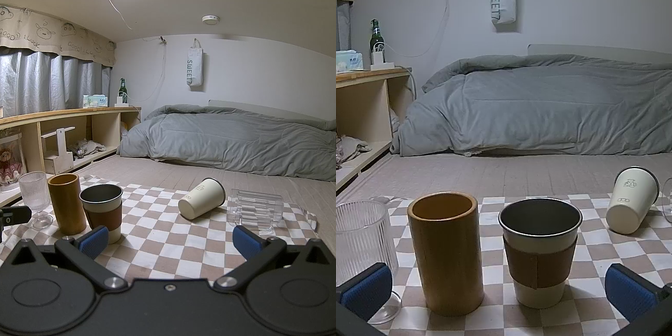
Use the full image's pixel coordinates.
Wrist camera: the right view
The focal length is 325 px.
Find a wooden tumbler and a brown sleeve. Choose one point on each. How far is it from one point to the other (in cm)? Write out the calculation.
Wooden tumbler: at (447, 251), depth ≈ 30.1 cm
Brown sleeve: at (541, 268), depth ≈ 30.8 cm
Gap across the image ≈ 9.2 cm
Depth gap = 30.8 − 30.1 = 0.7 cm
Straight-line distance = √(gap across the image² + depth gap²) = √(9.2² + 0.7²) = 9.2 cm
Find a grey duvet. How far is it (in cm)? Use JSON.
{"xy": [607, 108], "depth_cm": 115.1}
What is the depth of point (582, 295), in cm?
35.2
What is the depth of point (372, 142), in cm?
120.7
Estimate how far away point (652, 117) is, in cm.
116.0
